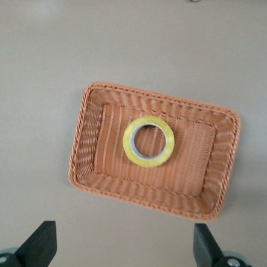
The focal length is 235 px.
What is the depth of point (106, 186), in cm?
54.1
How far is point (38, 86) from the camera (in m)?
0.59
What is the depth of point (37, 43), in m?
0.59
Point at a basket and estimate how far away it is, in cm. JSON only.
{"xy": [88, 140], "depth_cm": 55.1}
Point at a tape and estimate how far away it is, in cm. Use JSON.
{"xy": [128, 144], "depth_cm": 54.5}
